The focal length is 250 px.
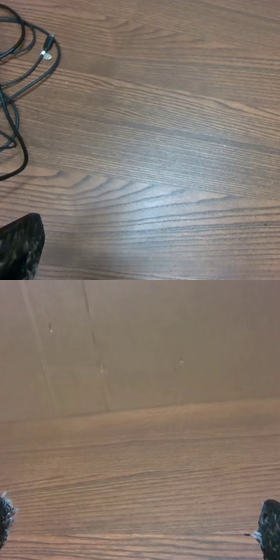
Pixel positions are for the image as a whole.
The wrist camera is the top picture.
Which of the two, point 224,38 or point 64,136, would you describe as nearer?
point 64,136

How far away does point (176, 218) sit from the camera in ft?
1.19

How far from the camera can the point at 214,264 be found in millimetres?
347

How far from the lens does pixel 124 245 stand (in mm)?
348

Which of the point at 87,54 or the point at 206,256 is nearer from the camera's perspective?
the point at 206,256

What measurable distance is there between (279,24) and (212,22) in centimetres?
15.1

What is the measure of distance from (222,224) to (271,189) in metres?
0.10

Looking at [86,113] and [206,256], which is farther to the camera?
[86,113]

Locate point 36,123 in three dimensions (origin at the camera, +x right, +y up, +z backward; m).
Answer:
(-0.149, 0.023, -0.390)

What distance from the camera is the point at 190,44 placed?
0.46 metres

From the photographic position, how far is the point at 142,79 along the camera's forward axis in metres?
0.43

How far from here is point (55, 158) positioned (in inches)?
14.83

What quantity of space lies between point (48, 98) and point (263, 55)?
1.298ft

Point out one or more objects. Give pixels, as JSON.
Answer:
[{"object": "cables", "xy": [12, 101]}]

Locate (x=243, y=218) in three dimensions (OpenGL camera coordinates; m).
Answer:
(0.157, -0.121, -0.369)

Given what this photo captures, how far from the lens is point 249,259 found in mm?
352

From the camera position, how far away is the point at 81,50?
0.43 meters

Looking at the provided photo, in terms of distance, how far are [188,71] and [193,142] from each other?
132 mm
